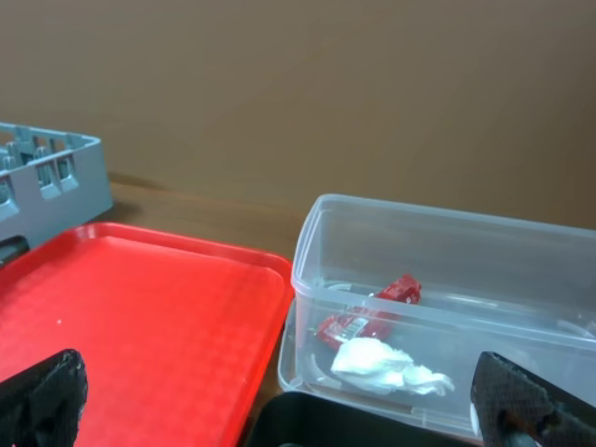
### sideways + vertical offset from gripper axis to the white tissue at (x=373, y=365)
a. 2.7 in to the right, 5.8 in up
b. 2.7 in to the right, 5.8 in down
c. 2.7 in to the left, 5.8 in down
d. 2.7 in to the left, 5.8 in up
b. 2.7 in to the right, 5.8 in down

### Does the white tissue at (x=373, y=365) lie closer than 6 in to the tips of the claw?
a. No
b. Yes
a. No

